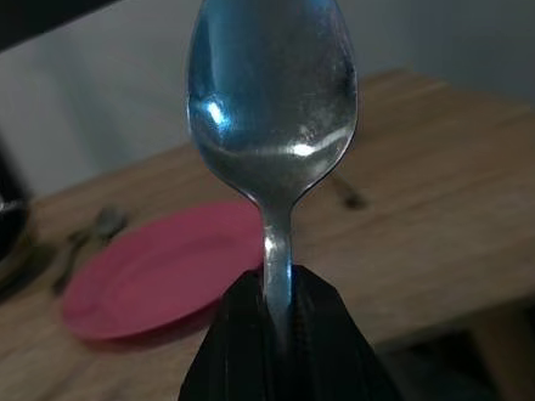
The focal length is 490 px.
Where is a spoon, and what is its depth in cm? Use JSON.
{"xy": [275, 94], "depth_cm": 11.9}
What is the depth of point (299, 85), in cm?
11.9
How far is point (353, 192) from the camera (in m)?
0.495
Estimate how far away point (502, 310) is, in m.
0.295
